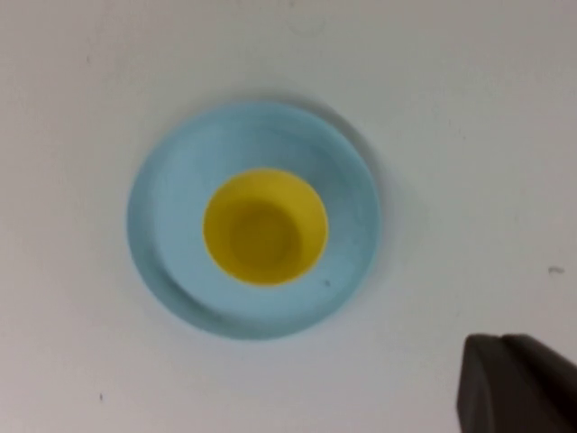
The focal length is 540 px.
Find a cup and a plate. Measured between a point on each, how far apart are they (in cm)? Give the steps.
Cup: at (263, 225), depth ≈ 40.4 cm
Plate: at (167, 207), depth ≈ 40.3 cm
Gap across the image ≈ 7.3 cm
Depth gap = 40.4 - 40.3 = 0.1 cm
Distance = √(gap across the image² + depth gap²) = √(7.3² + 0.1²) = 7.3 cm
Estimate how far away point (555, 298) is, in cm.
42.1
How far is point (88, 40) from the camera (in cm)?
41.3
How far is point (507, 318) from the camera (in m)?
0.42
